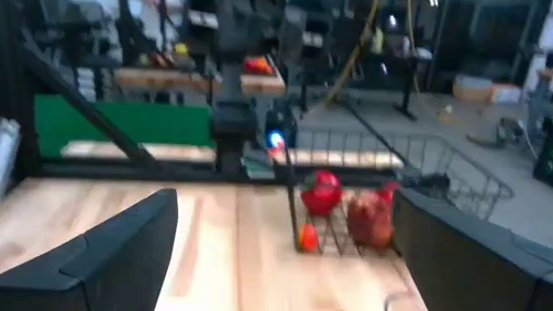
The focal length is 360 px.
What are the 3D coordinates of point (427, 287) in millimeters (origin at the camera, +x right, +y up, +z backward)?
(39, -34, -96)

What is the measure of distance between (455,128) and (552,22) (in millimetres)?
1511

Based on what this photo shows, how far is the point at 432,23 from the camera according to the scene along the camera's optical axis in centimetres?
461.1

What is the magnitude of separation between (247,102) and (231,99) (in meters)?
0.030

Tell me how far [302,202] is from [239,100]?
210mm

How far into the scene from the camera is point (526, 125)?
3509 millimetres

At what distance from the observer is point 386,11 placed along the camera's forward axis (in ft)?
14.569

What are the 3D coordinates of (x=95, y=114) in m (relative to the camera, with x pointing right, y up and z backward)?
(-0.308, 0.069, -0.589)

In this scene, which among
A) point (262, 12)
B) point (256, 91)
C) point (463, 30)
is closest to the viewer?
point (262, 12)

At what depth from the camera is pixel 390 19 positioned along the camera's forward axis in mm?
4409

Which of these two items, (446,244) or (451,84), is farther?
(451,84)

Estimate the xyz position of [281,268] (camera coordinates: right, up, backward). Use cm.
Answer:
(0.7, -14.7, -47.0)

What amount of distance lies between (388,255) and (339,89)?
4243mm

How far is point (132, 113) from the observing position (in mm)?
1456

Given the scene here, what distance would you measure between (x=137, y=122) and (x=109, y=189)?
922mm

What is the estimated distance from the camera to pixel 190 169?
0.668 meters

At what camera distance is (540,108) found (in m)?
3.312

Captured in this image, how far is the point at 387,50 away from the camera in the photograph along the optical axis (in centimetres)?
415.4

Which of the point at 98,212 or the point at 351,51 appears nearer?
the point at 98,212

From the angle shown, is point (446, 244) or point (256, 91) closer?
point (446, 244)

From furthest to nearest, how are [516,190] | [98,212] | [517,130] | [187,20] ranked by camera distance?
1. [517,130]
2. [516,190]
3. [98,212]
4. [187,20]

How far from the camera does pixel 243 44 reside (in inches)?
15.72

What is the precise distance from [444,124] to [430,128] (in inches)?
10.91
